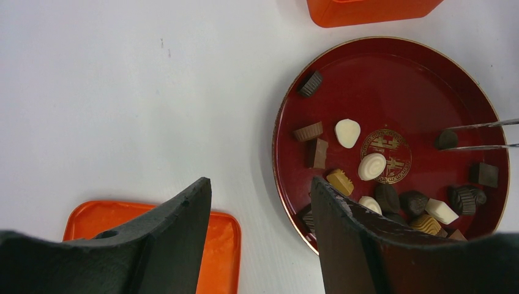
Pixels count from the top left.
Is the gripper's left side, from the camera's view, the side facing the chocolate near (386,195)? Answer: No.
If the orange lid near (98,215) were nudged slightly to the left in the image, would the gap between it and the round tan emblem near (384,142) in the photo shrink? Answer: No.
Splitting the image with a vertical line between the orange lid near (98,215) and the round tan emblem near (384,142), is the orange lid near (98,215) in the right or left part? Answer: Left.
